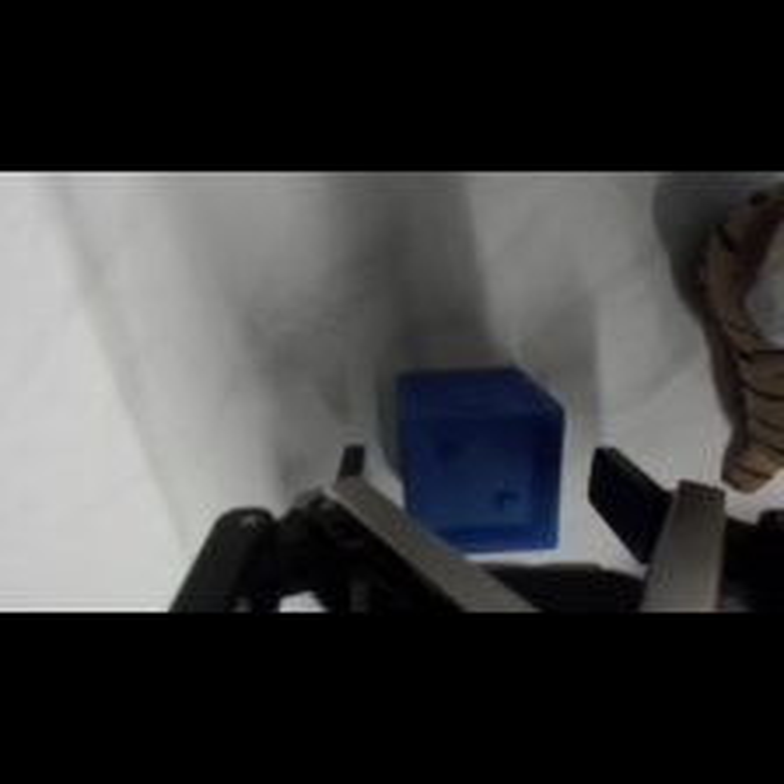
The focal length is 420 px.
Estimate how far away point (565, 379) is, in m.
0.190
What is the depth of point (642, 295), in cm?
18.1
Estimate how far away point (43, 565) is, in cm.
21.1
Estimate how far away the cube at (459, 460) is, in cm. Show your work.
True span: about 5.8 cm
Endpoints: (397, 460), (561, 460)
Span in the image = 561 - 397 = 164 px
Distance from the camera = focal length * true span / span in the image = 420 * 5.8 / 164 = 14.9 cm
